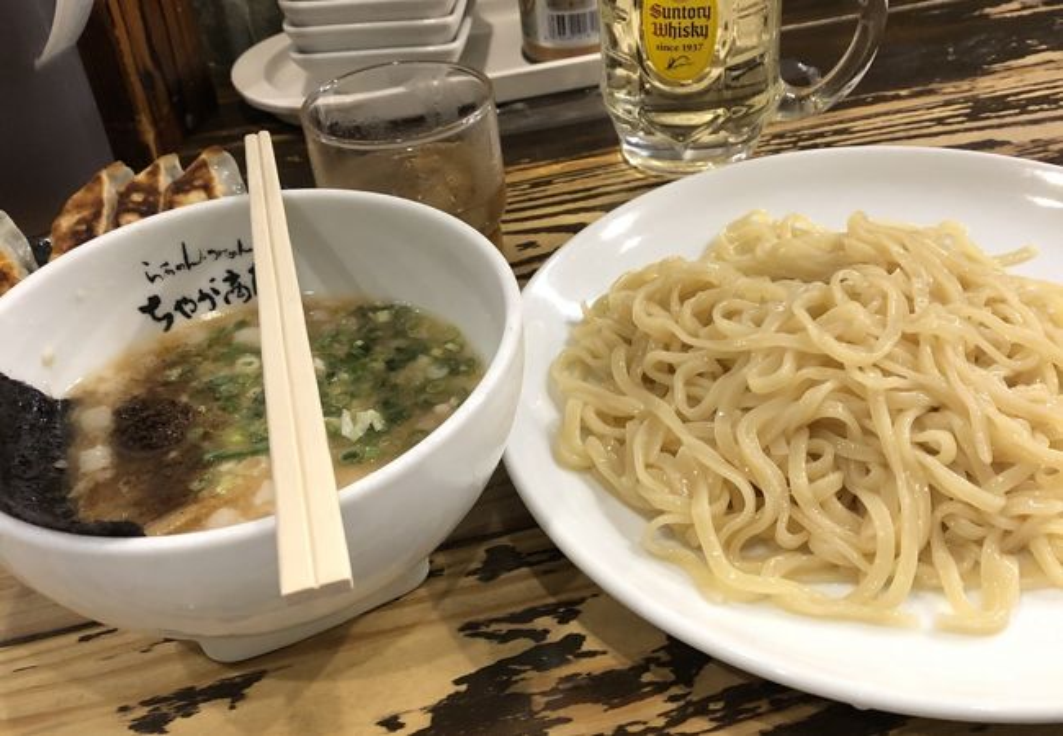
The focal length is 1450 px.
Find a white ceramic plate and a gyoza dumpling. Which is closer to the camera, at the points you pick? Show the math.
White ceramic plate: at (380, 56), depth ≈ 85.6 cm
Gyoza dumpling: at (90, 210), depth ≈ 65.5 cm
Compare the depths: 65.5 < 85.6
Closer to the camera: gyoza dumpling
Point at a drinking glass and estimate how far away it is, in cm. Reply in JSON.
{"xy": [411, 138], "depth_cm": 66.0}
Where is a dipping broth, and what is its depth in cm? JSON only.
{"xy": [218, 417], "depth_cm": 52.6}
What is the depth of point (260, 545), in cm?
42.3
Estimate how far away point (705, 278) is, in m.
0.617
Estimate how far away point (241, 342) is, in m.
0.564
